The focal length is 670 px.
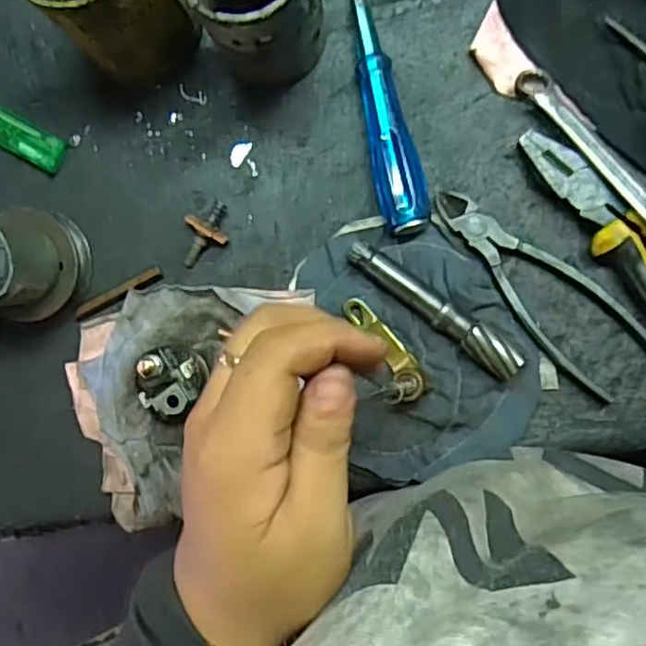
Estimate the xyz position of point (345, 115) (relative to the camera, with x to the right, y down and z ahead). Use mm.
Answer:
(13, -129, 418)

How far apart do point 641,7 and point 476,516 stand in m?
0.299

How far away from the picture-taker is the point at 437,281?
15.87 inches

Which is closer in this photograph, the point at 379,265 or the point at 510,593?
the point at 510,593

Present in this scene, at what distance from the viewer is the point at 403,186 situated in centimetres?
38.8

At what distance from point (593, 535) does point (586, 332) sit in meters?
0.171

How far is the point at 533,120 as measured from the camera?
40.3cm

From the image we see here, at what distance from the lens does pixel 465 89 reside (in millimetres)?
412

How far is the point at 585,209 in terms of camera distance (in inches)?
15.15

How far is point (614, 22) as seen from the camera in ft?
1.285

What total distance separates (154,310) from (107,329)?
0.035 m

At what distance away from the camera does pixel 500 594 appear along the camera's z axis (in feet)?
0.714

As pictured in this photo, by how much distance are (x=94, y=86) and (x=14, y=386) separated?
209 millimetres

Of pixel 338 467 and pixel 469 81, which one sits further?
pixel 469 81

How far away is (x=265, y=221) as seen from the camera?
0.425m

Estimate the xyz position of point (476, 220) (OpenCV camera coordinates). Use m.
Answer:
(0.089, -0.060, 0.398)

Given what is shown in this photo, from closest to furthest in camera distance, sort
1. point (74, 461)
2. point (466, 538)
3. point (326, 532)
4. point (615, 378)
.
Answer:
1. point (326, 532)
2. point (466, 538)
3. point (615, 378)
4. point (74, 461)

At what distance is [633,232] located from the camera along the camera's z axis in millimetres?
377

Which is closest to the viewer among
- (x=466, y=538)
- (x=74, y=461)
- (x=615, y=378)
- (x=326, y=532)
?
(x=326, y=532)

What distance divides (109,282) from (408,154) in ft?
0.692

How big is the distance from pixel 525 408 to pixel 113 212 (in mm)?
289

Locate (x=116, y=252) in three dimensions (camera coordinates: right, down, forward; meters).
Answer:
(-0.140, -0.048, 0.442)

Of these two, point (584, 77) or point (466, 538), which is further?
point (584, 77)
